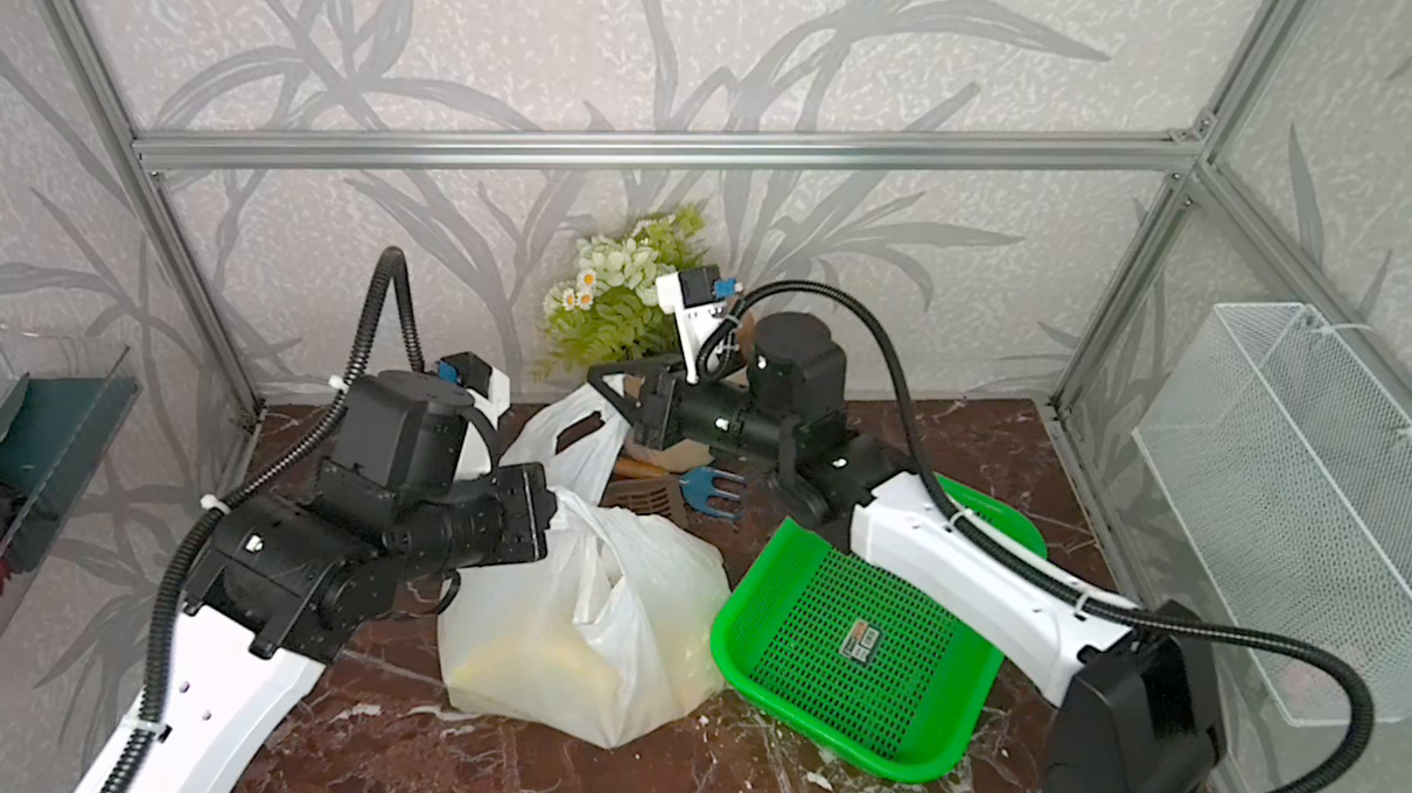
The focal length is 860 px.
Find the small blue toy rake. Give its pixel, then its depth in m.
(692, 486), 1.113 m
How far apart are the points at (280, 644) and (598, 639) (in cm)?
38.1
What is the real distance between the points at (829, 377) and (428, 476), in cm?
29.6
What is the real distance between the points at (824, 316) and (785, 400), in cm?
58.1
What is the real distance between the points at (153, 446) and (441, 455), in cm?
73.5
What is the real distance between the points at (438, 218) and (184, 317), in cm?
36.2
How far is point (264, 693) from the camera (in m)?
0.408
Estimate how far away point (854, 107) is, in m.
0.949
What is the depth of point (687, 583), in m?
0.834
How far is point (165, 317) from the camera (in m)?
1.065
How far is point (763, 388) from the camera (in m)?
0.638
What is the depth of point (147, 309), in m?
1.027
